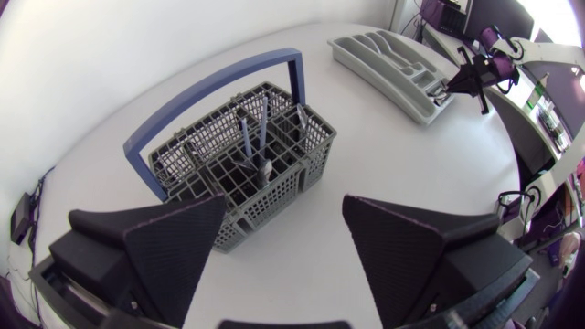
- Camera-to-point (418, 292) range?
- Looking through the camera, point (418, 292) is about 4.3 centimetres away.
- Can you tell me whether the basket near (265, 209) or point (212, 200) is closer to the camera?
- In the comparison between the basket near (265, 209) and point (212, 200), the closer to the camera is point (212, 200).
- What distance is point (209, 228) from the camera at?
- The range from the camera to point (209, 228) is 8.4 centimetres.
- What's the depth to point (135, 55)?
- The depth of point (135, 55) is 44.3 centimetres.
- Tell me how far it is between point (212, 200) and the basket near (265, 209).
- The real-world distance between point (212, 200) and the basket near (265, 209) is approximately 18.6 centimetres.
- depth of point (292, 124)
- The distance from the camera to point (292, 124) is 26.4 centimetres.
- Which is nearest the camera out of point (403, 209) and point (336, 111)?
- Point (403, 209) and point (336, 111) differ in depth, and the closer of them is point (403, 209).
